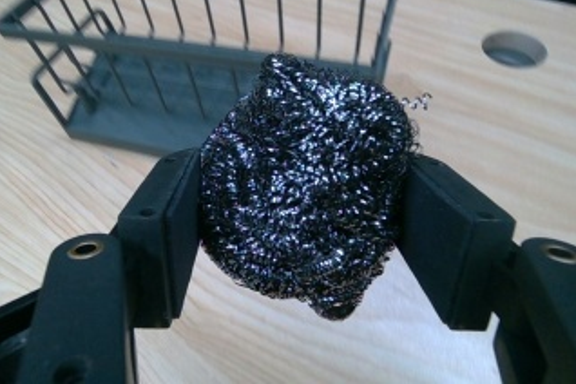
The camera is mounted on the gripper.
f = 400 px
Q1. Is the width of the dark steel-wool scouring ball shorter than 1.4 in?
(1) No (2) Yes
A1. (1)

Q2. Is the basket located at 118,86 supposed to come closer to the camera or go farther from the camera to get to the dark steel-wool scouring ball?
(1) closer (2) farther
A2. (1)

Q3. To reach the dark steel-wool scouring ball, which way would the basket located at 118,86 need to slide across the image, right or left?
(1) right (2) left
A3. (1)

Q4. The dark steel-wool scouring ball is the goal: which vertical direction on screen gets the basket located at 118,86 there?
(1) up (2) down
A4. (2)

